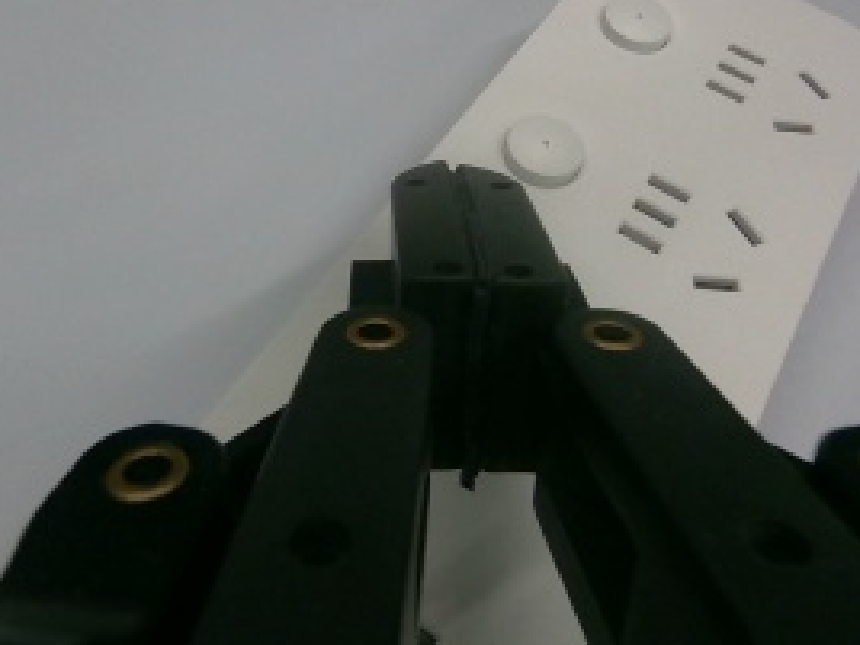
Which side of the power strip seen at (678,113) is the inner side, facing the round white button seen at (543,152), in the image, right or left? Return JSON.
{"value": "left"}
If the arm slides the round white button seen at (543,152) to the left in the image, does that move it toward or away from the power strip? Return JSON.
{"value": "away from"}
